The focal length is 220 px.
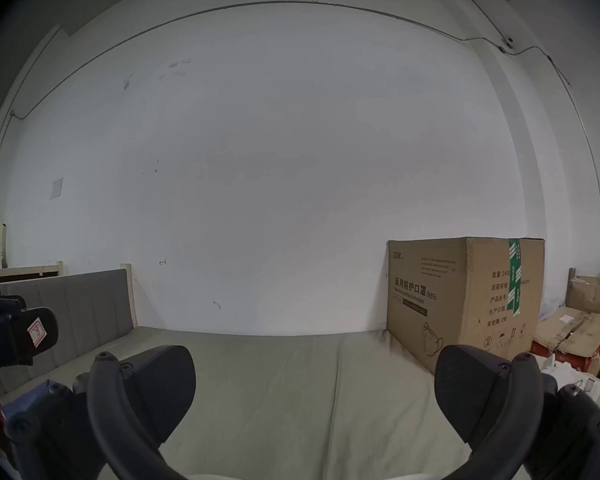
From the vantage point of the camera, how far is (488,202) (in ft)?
3.545

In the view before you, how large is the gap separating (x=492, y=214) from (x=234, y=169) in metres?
1.677

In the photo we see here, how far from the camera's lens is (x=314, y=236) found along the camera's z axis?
3.614 ft

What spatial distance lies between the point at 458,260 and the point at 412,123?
0.999m

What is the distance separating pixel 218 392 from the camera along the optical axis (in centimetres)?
54.9

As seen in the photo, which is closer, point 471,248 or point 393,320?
point 471,248

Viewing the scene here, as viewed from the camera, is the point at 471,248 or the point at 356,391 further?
the point at 356,391

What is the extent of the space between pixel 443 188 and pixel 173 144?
1.656 meters

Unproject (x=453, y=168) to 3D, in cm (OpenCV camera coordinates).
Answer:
(96.5, -46.6, 109.4)

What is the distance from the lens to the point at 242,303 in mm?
1080

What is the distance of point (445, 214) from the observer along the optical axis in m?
1.095

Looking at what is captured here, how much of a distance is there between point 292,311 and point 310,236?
1.326ft

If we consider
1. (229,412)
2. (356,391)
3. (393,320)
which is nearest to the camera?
(229,412)

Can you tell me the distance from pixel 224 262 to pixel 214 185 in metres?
0.416

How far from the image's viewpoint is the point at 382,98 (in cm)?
110.9

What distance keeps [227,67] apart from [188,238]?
1158 mm

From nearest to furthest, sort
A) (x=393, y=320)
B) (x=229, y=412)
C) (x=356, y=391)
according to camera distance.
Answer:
(x=229, y=412)
(x=356, y=391)
(x=393, y=320)

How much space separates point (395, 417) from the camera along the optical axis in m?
0.409

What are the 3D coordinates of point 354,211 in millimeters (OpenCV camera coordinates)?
(284, -150, 1107)

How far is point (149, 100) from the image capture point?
1097 mm

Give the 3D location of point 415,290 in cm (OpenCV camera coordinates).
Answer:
(48.5, 21.1, 80.8)

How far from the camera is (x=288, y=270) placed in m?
1.093

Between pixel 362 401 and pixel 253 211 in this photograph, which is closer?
pixel 362 401
